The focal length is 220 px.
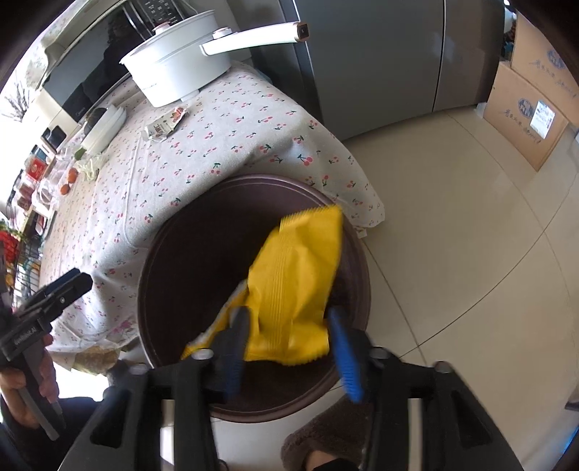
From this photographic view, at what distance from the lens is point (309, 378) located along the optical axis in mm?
176

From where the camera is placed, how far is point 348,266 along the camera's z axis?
0.191 m

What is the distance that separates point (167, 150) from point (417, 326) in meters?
0.546

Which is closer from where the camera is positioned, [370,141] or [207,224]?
[207,224]

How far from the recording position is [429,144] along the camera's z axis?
20.25 inches

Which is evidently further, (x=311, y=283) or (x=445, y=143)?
(x=445, y=143)

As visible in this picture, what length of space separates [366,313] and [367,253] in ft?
1.020

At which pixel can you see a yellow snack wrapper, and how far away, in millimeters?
(297, 286), 132 millimeters

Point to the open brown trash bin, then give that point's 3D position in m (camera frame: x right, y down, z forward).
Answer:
(174, 254), at (-0.154, -0.001, 0.266)

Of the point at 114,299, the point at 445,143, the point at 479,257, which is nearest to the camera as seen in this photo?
the point at 114,299

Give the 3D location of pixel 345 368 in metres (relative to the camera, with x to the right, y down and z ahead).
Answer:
(0.021, 0.043, 0.076)

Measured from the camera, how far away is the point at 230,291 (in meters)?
0.406

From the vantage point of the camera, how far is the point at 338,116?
0.451m

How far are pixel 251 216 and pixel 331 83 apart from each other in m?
0.346

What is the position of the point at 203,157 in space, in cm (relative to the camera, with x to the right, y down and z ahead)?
(-10.2, -11.3, 22.8)

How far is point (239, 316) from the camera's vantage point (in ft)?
0.334

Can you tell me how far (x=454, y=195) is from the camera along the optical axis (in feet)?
1.480

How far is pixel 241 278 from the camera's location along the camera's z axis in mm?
409

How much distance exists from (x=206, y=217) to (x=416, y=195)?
1.560ft
